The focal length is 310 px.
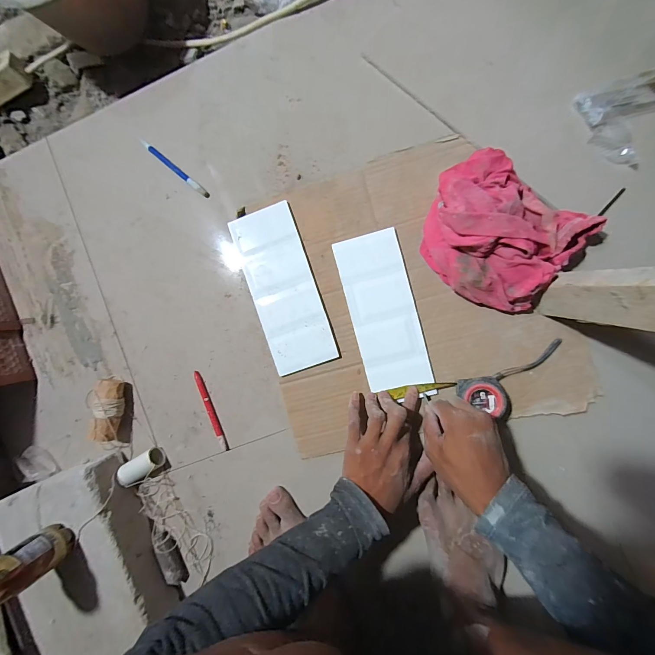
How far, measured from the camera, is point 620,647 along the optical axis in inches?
9.84

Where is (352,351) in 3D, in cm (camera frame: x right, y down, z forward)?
(3.8, 3.7, 47.5)

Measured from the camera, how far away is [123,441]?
51.0 centimetres

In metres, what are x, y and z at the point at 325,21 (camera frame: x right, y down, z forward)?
(-0.003, -0.458, 0.471)

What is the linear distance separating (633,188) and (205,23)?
0.725 m

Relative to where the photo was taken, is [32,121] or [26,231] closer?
[26,231]

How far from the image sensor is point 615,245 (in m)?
0.425

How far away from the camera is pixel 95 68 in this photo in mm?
580

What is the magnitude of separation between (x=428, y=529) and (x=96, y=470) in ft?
1.584

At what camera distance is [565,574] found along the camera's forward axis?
11.21 inches

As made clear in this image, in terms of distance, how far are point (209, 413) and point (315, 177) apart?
401mm

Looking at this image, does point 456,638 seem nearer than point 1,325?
Yes

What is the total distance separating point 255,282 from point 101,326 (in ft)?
0.905

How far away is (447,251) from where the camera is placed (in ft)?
1.389

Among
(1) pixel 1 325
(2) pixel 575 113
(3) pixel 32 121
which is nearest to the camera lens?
(2) pixel 575 113

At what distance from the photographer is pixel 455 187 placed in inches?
15.23

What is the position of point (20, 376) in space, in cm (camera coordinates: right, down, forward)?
(-50.1, 7.9, 51.3)

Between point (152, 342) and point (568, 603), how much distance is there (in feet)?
1.953

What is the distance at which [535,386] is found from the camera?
44.5cm

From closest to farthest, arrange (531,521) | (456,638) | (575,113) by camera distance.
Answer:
(531,521) < (456,638) < (575,113)

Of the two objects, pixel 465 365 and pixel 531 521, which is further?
pixel 465 365

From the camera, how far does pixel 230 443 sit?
497mm

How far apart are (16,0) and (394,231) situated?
584 mm
